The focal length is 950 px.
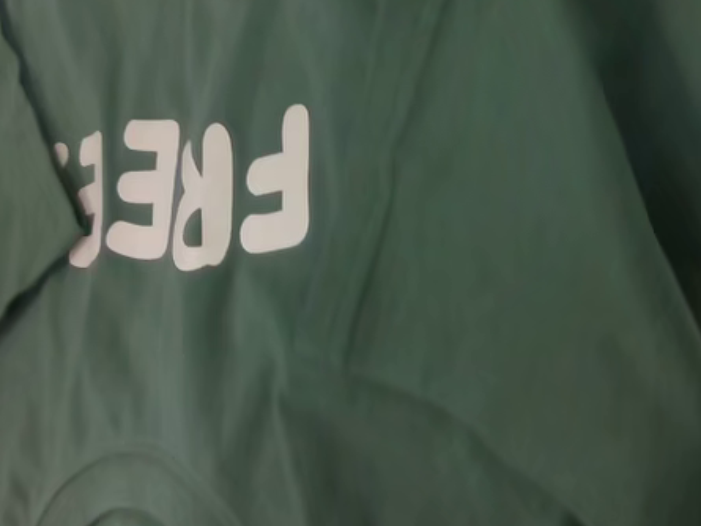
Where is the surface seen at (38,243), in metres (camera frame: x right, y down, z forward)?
(-0.134, -0.009, 0.424)

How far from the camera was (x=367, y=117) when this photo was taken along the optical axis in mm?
274

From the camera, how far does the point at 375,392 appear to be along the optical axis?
0.267 metres

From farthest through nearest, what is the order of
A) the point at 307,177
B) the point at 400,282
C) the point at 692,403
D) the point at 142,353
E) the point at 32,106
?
the point at 32,106
the point at 142,353
the point at 307,177
the point at 400,282
the point at 692,403

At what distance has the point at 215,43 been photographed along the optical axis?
1.126 ft

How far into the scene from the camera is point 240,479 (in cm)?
30.7

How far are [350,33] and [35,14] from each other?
0.687ft

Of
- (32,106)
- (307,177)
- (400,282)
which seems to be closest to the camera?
(400,282)

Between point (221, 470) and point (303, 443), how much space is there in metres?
0.044

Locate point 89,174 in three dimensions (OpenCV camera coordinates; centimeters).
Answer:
(-10.6, -3.6, 39.8)

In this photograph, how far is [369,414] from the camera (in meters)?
0.268

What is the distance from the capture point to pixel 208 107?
13.48 inches

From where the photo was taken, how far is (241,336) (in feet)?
1.038

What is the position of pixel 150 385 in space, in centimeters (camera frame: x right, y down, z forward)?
(-7.2, 4.4, 35.4)

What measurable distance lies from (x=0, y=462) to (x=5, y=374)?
0.038m

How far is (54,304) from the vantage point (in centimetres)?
41.2

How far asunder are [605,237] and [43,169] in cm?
27.9

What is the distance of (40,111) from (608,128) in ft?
0.942

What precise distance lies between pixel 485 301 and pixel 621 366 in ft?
0.132

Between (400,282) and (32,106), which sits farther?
(32,106)

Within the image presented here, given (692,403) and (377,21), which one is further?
(377,21)

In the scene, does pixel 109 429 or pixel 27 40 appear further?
pixel 27 40

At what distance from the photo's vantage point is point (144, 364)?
1.177 feet
